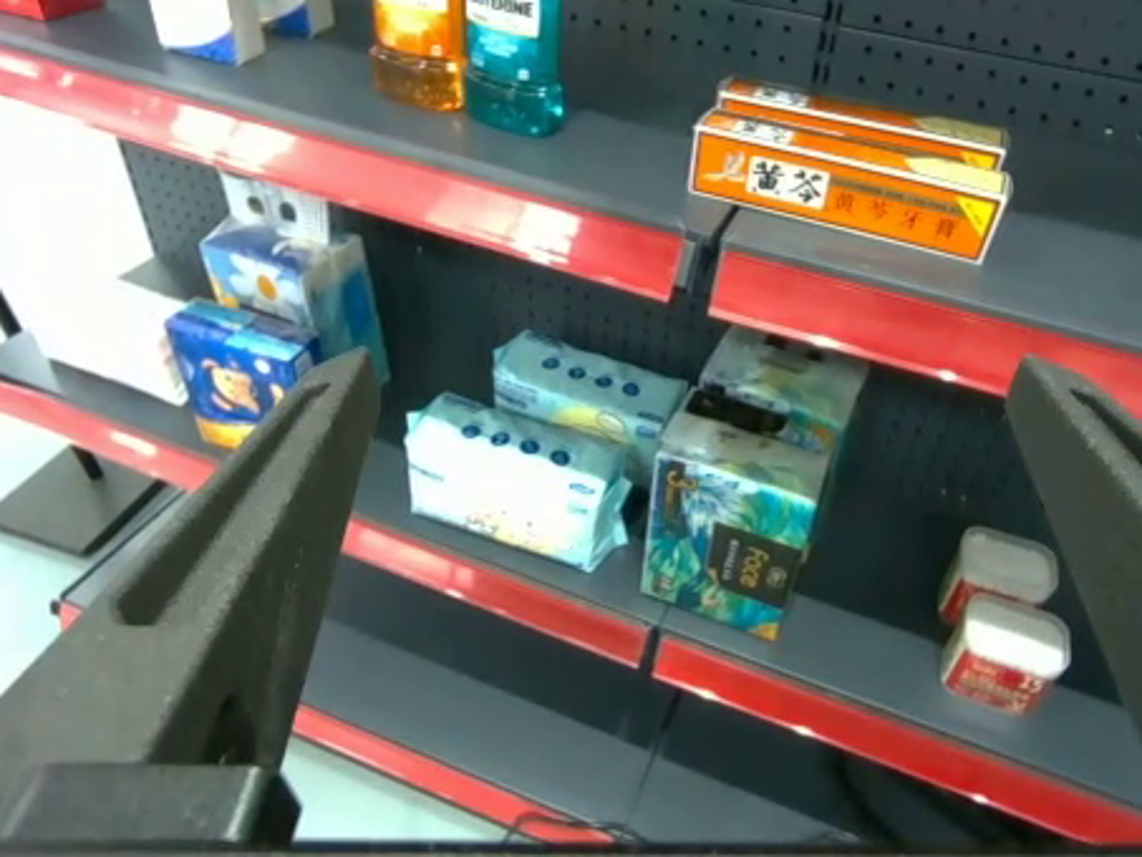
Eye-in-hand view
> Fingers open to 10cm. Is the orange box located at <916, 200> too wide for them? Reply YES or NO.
NO.
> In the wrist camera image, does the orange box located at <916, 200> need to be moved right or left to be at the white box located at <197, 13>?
Left.
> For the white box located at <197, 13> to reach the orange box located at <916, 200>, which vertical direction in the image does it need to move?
Down.
